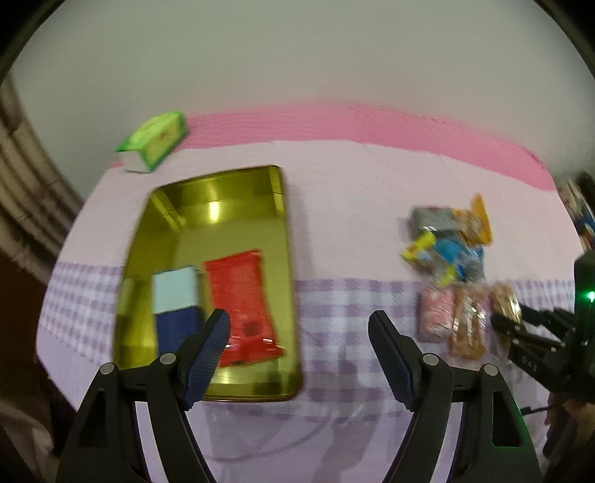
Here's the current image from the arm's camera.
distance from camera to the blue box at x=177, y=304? 201mm.
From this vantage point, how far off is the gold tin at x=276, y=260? 240mm.
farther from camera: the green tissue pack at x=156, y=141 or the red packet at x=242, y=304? The green tissue pack.
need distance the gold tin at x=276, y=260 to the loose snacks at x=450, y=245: 195mm.
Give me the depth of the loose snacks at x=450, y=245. 215mm.
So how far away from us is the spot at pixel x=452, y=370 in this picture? 63mm.
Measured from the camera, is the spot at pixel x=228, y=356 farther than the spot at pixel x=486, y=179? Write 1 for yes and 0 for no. 0
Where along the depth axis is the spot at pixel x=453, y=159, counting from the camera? 333mm.
